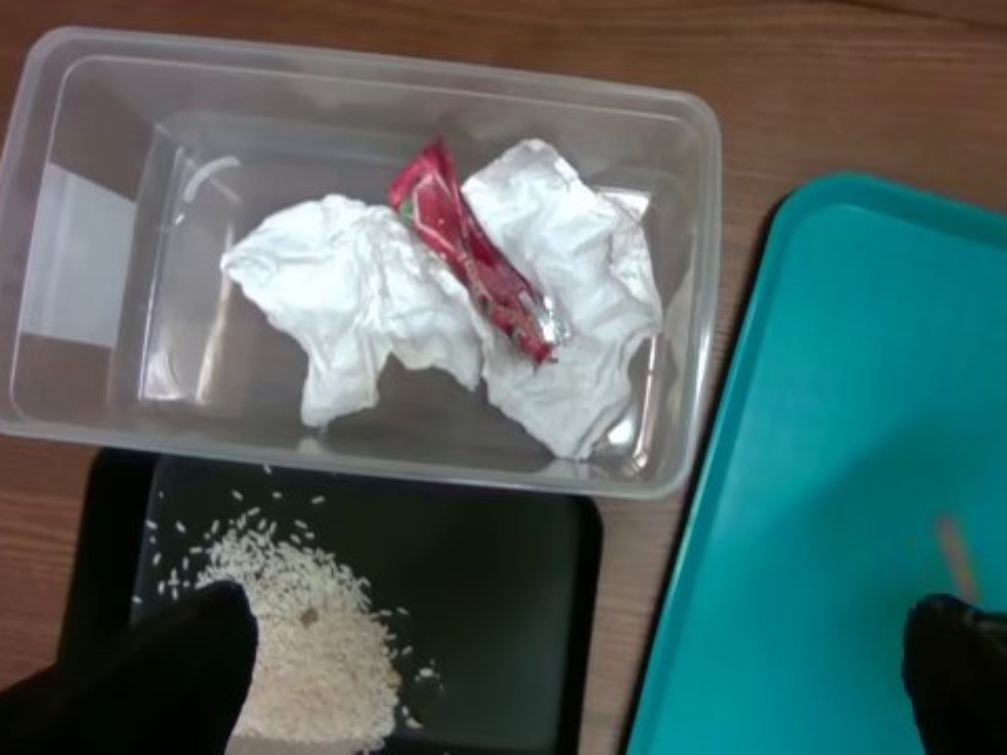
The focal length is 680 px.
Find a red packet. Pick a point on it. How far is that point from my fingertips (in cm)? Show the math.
Where the fingertips would meet: pixel (576, 621), depth ~ 9.5 cm
Red packet: pixel (424, 191), depth ~ 36.4 cm
Forward = object depth - fingertip depth = 36.4 - 9.5 = 26.9 cm
Right of the fingertips ~ -8.4 cm
Down from the fingertips ~ -13.5 cm
Distance = sqrt(forward**2 + right**2 + down**2) = sqrt(26.9**2 + (-8.4)**2 + (-13.5)**2) = 31.2 cm
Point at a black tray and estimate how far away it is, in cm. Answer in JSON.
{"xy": [477, 556], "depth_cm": 39.2}
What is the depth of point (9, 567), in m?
0.388
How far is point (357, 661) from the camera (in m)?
0.384
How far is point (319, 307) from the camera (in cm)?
38.0
